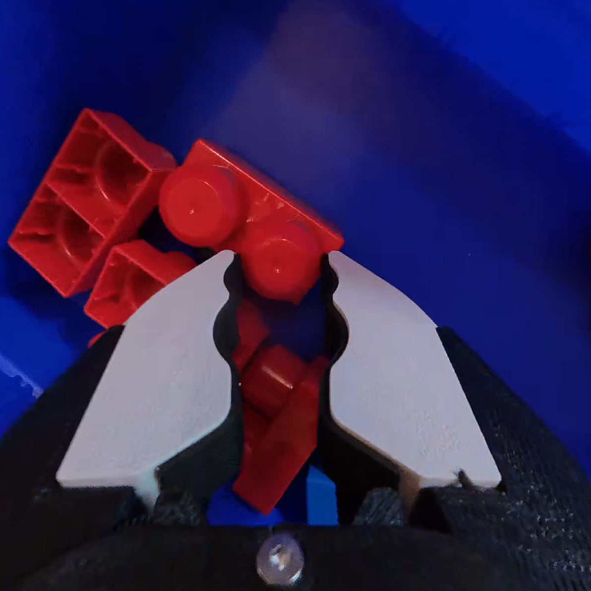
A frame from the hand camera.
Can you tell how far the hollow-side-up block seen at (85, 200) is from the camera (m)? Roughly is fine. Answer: It's 0.15 m away.
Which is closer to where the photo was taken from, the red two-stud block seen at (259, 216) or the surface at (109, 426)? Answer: The surface at (109, 426), it seems.
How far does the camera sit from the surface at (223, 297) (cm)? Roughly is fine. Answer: The depth is 10 cm.
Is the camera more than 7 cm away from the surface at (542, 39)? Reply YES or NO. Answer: YES
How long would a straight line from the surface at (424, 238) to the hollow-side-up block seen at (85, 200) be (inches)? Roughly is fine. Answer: approx 5 in
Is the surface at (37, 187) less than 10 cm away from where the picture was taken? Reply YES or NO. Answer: NO
